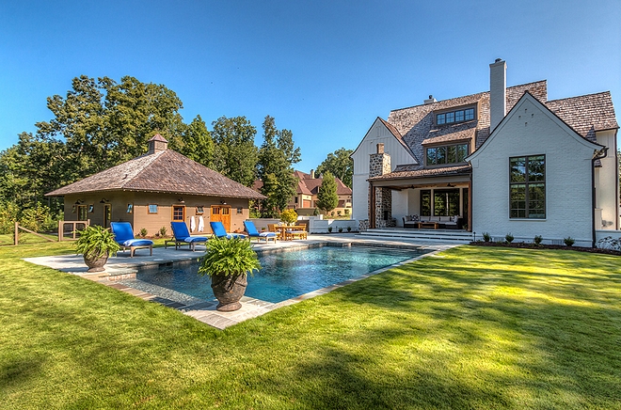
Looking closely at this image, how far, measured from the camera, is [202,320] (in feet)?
13.1

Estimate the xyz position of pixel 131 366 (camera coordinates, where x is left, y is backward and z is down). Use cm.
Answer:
(172, -281, 155)

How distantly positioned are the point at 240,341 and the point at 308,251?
31.7 feet

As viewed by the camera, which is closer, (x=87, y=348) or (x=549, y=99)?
(x=87, y=348)

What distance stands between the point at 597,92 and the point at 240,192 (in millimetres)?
22720

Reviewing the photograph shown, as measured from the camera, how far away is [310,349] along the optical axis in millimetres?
3117

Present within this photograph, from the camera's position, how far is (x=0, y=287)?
5.79 meters

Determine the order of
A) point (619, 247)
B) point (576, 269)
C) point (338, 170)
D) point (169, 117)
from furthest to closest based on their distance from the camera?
point (338, 170)
point (169, 117)
point (619, 247)
point (576, 269)

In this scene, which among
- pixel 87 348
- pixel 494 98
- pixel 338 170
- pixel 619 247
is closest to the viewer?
pixel 87 348

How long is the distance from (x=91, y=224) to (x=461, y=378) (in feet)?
82.2

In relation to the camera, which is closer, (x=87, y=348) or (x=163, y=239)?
(x=87, y=348)

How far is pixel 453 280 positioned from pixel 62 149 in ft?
123

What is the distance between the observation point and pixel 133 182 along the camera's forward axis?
1689 centimetres

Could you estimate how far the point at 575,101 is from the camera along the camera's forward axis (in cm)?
1606

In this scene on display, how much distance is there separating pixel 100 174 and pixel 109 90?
11.3 meters

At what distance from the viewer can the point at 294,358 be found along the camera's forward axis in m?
2.92

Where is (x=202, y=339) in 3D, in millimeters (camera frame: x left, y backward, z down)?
(1248, -3383, 1564)

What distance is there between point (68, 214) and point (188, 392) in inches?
1125

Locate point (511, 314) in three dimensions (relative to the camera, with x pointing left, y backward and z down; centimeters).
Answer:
(-287, -418, 157)

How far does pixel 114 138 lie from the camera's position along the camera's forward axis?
97.6ft

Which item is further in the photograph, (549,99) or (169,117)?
(169,117)

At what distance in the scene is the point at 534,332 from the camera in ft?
11.7

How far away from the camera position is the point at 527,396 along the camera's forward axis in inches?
91.0
